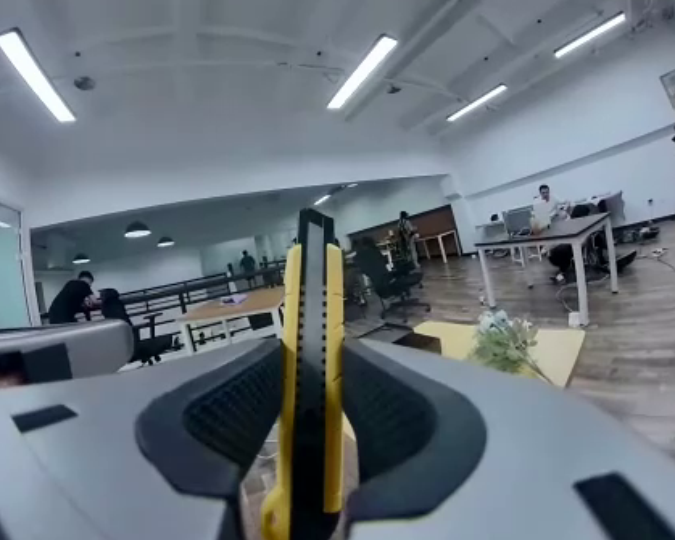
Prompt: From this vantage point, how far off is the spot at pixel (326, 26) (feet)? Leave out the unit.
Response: 6.4

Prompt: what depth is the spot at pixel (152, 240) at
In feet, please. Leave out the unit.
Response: 15.6

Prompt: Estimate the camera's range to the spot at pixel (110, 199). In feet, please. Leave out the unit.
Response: 7.4

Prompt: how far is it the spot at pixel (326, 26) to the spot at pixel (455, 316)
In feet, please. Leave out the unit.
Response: 11.9

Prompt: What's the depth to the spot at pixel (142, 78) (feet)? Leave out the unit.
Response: 6.0

